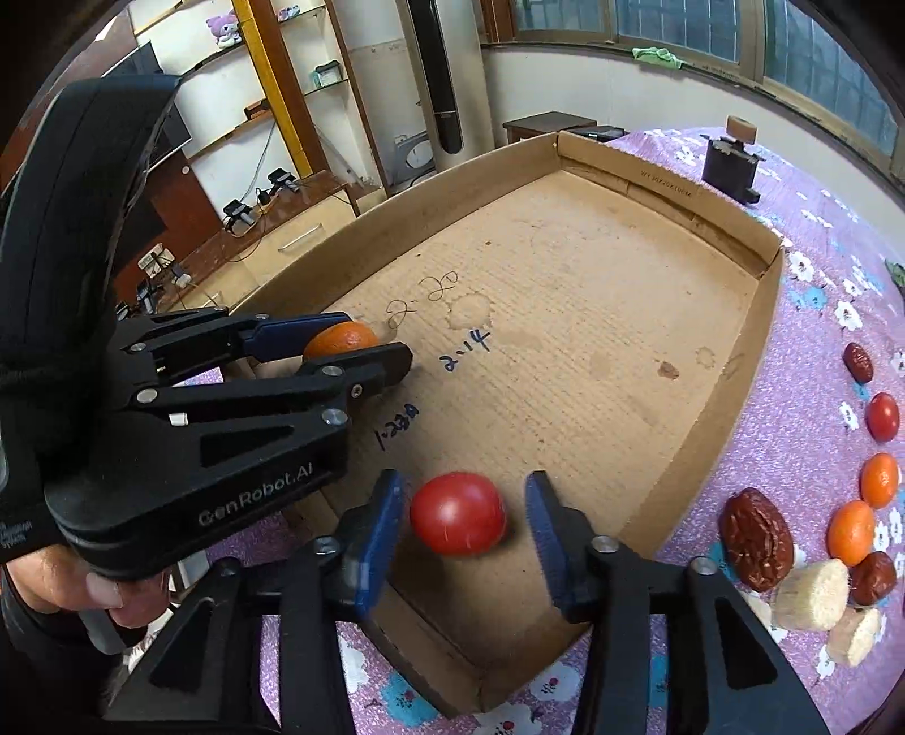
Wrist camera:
the red tomato near (457, 514) grasp width ... 3 cm
